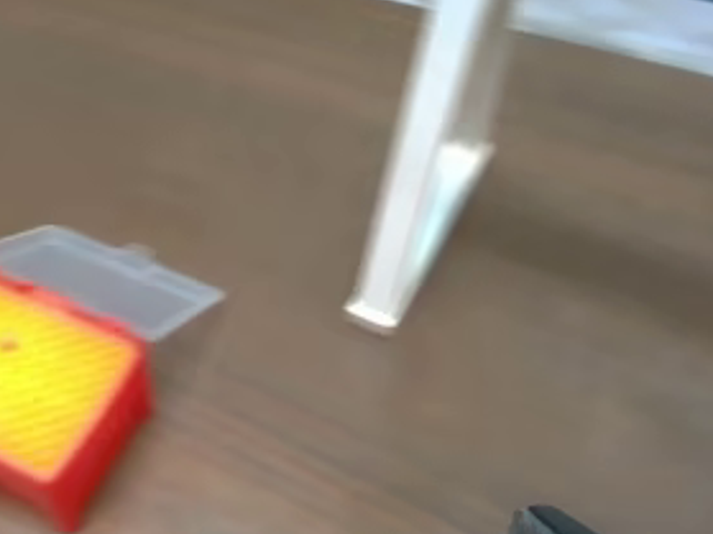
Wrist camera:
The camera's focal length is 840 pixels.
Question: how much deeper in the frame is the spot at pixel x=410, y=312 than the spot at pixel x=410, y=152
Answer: 7.9 cm more distance.

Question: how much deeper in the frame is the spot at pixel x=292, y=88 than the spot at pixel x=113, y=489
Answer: 21.2 cm more distance.

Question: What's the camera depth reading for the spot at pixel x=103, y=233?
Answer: Looks like 51.1 cm.

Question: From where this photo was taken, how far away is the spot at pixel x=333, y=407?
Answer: Approximately 44.9 cm.

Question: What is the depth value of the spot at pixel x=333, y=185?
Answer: The spot at pixel x=333, y=185 sits about 55.6 cm away.

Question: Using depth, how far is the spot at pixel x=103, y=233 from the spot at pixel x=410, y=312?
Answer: About 19.4 cm apart.

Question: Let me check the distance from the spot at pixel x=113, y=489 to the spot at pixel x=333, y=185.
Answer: 24.7 cm

